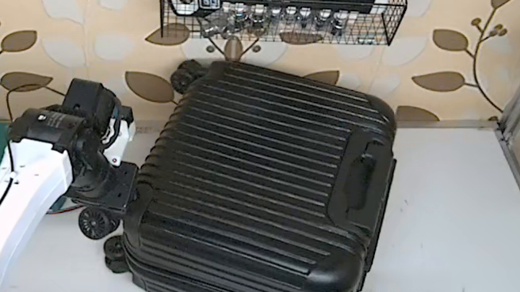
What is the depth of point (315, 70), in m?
1.16
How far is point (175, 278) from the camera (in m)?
0.88
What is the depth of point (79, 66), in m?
1.15
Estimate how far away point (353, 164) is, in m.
0.90
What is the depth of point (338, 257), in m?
0.79
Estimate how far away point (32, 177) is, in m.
0.57
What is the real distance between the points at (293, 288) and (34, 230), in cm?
36.9
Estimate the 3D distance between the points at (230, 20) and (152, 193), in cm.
29.6
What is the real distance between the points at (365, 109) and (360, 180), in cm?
13.2
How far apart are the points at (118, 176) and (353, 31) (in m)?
0.42
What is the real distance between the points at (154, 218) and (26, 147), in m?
0.29
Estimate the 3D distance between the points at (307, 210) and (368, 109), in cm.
24.2
